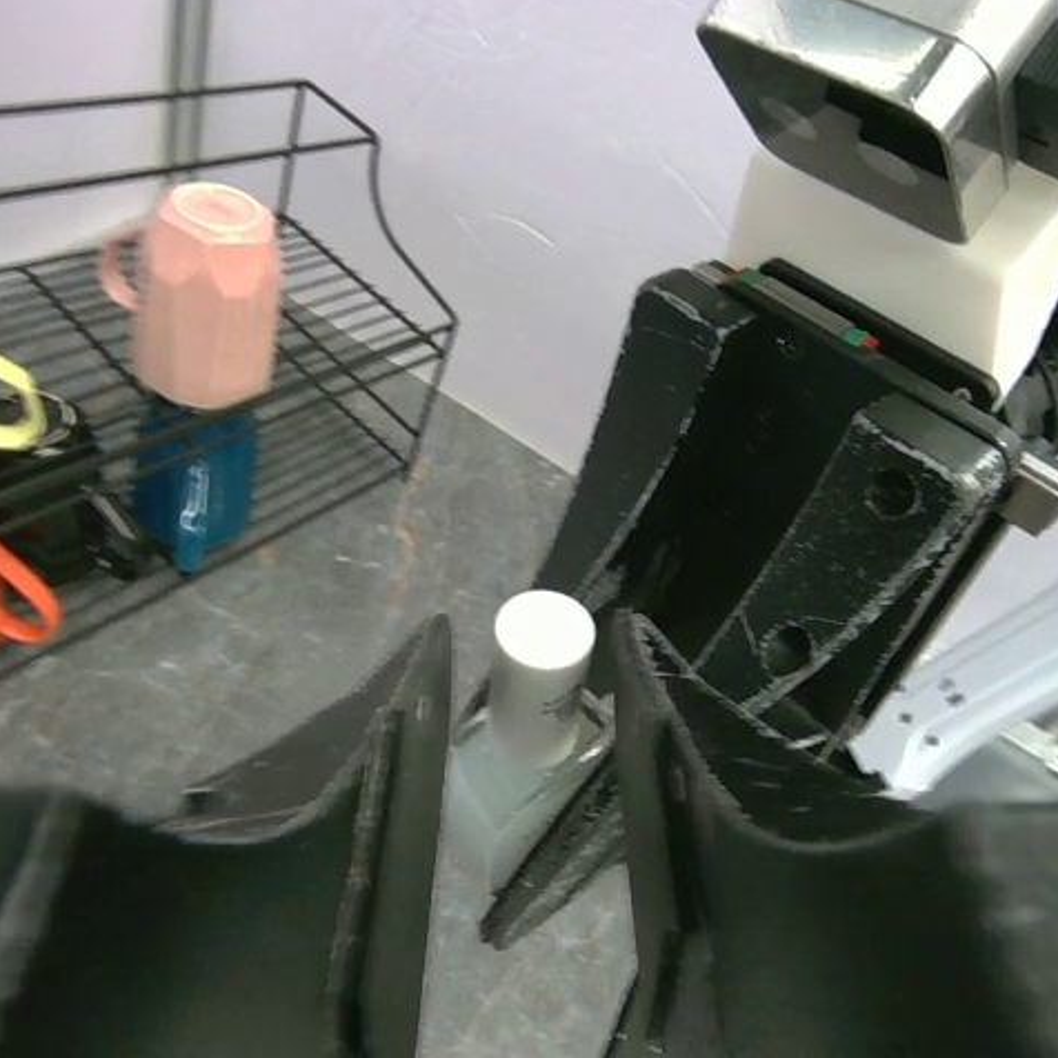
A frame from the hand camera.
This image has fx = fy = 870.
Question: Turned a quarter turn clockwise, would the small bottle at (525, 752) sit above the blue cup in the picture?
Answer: No

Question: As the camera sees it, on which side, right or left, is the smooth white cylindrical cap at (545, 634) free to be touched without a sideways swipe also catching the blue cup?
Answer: Right

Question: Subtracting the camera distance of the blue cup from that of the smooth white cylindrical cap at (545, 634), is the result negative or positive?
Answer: Negative

